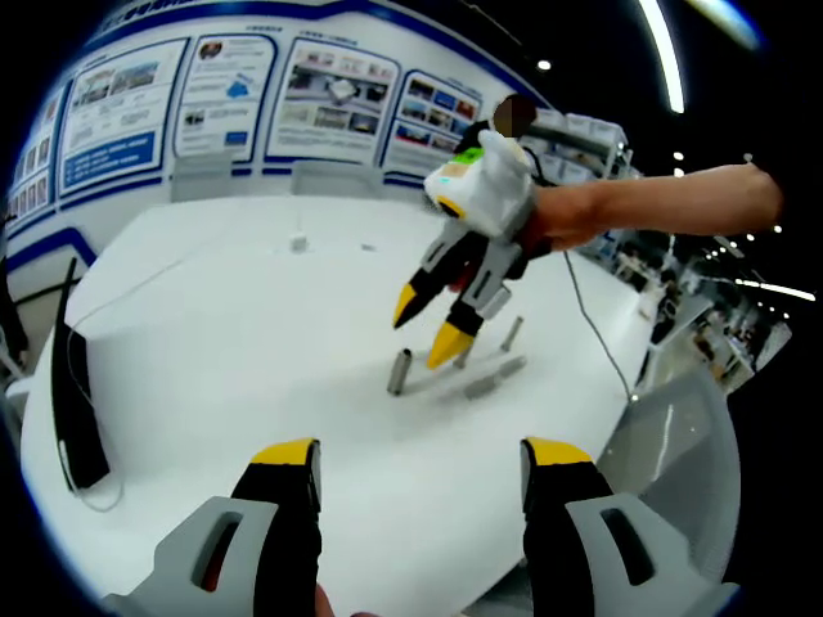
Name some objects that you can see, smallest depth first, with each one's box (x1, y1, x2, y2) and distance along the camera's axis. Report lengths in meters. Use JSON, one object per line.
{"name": "gray metal cylinder", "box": [387, 348, 413, 396], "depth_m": 0.260}
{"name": "gray chair", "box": [291, 161, 383, 199], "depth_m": 0.959}
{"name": "small white box", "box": [592, 120, 626, 147], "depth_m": 1.551}
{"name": "small white box", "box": [566, 113, 593, 136], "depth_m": 1.794}
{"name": "small white box", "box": [535, 109, 566, 130], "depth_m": 1.934}
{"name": "small white box", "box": [561, 162, 595, 185], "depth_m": 2.066}
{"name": "wall poster", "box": [382, 71, 481, 176], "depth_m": 2.072}
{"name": "small white box", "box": [539, 154, 563, 183], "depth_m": 2.210}

